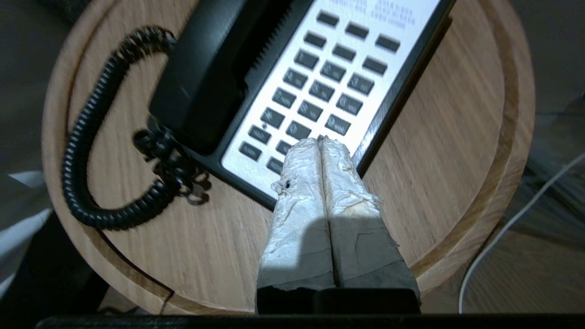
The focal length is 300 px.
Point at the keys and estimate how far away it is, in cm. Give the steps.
Pixel: (320, 87)
Opposite edges: (311, 86), (331, 96)
Size in pixels = √((331 - 311)² + (96 - 86)²) = 22 px
Physical size ≈ 1.5 cm
Depth = focal length × physical size / size in pixels = 300 × 1.5 / 22 = 20.5 cm
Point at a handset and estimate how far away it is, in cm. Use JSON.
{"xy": [215, 68], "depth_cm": 17.4}
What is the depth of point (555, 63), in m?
0.443
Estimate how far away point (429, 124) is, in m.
0.217
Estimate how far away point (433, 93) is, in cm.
22.4
